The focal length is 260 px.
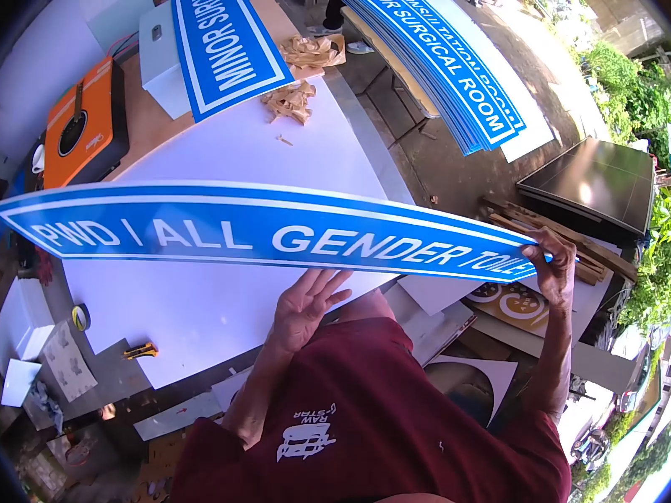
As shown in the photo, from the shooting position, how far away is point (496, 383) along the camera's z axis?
0.755 metres

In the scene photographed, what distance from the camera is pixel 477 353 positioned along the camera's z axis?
994 millimetres

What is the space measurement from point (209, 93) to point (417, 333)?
127.3 centimetres

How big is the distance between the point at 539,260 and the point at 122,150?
98.1 cm

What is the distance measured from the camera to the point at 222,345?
1.927ft

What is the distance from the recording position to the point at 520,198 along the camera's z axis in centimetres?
155.7

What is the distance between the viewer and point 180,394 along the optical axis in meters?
1.229

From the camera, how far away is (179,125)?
55.3 cm

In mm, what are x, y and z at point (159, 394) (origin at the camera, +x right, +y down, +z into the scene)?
(-1163, 922, 1199)

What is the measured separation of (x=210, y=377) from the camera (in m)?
1.246

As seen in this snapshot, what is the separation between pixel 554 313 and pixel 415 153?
1374mm

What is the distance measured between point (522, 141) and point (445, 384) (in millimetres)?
1074

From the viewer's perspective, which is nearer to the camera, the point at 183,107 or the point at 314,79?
the point at 183,107

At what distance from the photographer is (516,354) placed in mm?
823

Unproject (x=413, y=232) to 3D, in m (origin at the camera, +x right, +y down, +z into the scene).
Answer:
(0.082, -0.020, 0.262)

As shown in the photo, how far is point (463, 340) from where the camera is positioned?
3.582ft

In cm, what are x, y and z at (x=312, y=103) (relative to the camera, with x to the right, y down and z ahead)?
(-6.1, -39.0, 59.8)

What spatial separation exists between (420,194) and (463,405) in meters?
1.170

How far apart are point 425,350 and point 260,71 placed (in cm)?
127.9
